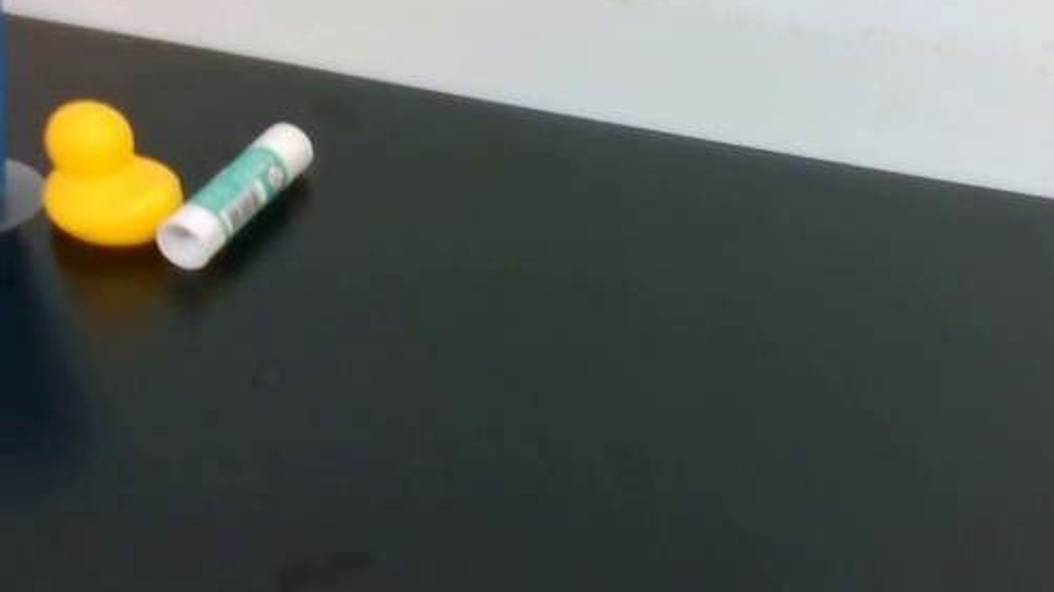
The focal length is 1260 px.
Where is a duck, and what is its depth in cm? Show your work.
Position in the image: (110, 196)
Edge pixels: (56, 224), (133, 146)
Size in pixels = sqrt((133 - 56)^2 + (224 - 146)^2) = 110 px
True size ≈ 4.6 cm
Distance from the camera = focal length * true size / size in pixels = 1260 * 4.6 / 110 = 52.7 cm
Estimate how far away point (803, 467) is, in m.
0.510
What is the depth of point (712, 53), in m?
0.716
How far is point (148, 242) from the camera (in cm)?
54.9
